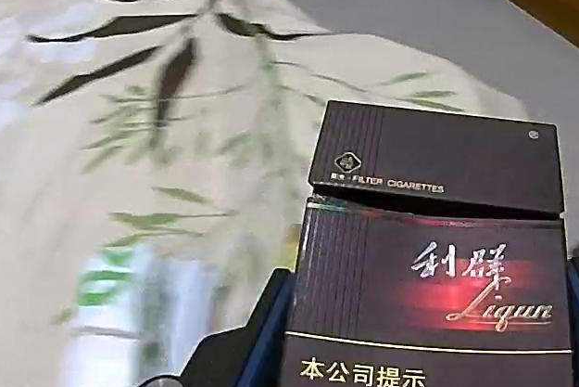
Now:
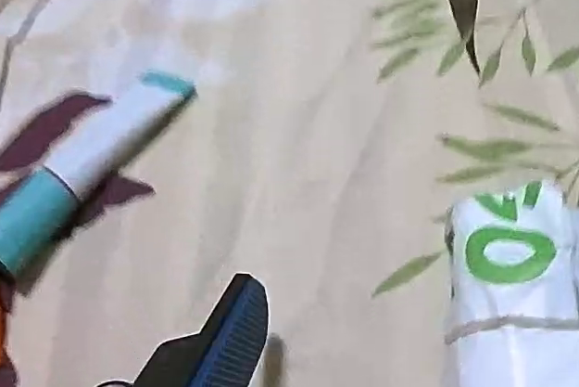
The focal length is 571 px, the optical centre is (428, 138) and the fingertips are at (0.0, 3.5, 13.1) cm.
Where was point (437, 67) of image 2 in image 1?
[126, 160]
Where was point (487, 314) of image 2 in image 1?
[77, 325]
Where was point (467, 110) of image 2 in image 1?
[141, 192]
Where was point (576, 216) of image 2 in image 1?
[169, 264]
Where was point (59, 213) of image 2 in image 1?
out of view
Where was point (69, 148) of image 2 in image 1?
out of view
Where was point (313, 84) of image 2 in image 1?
[41, 178]
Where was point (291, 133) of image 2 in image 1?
[21, 215]
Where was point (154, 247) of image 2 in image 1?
out of view
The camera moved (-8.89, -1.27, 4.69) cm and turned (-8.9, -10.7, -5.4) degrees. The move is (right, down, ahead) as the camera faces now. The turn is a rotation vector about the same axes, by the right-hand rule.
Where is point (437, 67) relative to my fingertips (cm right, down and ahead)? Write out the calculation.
In image 1: (126, 160)
Lens distortion: too large to triangulate
Estimated depth ≈ 19.5 cm
Right of the camera = (x - centre x) * depth / focal length = (437 - 428) * 19.5 / 571 = 0.3 cm
Down from the camera = (y - centre y) * depth / focal length = (67 - 138) * 19.5 / 571 = -2.4 cm
Offset = (right, down, depth) - fingertips = (0.3, -2.4, 19.5) - (0.0, 3.5, 13.1) = (0.3, -5.9, 6.4) cm
Between the fingers? no
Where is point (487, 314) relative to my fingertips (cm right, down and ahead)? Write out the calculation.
In image 1: (77, 325)
Lens distortion: too large to triangulate
Estimated depth ≈ 11.1 cm
Right of the camera = (x - centre x) * depth / focal length = (487 - 428) * 11.1 / 571 = 1.1 cm
Down from the camera = (y - centre y) * depth / focal length = (314 - 138) * 11.1 / 571 = 3.4 cm
Offset = (right, down, depth) - fingertips = (1.1, 3.4, 11.1) - (0.0, 3.5, 13.1) = (1.1, -0.1, -2.0) cm
Between the fingers? yes
